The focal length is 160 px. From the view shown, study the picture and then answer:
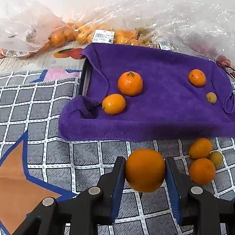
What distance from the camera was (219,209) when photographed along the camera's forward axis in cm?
5.4

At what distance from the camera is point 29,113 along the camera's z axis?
0.781ft

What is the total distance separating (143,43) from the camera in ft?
1.157

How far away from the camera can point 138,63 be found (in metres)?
0.334

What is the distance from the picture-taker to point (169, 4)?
31.0 cm

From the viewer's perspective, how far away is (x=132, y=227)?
0.515 ft

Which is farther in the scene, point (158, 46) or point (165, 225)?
point (158, 46)

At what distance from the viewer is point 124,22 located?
13.54 inches

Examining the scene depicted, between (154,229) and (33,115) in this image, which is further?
(33,115)

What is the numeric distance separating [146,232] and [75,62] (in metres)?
0.339

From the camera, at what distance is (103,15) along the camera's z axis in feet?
1.077

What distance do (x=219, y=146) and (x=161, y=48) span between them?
10.54 inches

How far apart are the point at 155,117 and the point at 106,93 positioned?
9.4 cm

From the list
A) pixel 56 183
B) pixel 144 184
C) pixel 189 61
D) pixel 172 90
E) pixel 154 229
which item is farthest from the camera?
pixel 189 61

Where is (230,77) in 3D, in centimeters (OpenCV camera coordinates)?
(33.2, -12.5, 36.6)

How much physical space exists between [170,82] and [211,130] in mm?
138

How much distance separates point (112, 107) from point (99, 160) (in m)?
0.080

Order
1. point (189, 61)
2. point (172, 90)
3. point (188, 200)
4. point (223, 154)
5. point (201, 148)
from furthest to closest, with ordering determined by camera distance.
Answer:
point (189, 61) > point (172, 90) > point (223, 154) > point (201, 148) > point (188, 200)

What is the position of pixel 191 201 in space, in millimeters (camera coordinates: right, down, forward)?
(36, 43, 64)

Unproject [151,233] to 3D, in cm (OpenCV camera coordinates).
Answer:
(3.5, 14.4, 15.1)

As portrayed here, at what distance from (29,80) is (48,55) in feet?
0.284

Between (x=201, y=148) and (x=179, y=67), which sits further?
(x=179, y=67)

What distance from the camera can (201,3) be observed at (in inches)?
9.89
